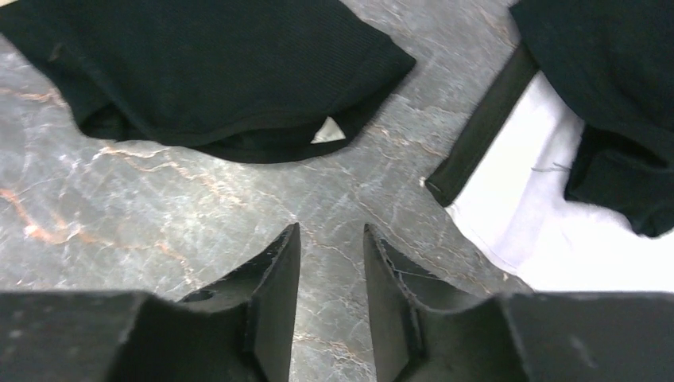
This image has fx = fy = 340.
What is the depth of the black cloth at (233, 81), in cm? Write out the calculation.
Actual size: about 19.7 cm
Opposite edges: (52, 81), (400, 81)
Size in the image = 400 - 52 = 348 px
Distance from the camera = focal length * actual size / size in the image = 340 * 19.7 / 348 = 19.2 cm
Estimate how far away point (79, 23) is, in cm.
18.9
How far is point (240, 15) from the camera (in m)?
0.188
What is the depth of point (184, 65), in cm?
18.9
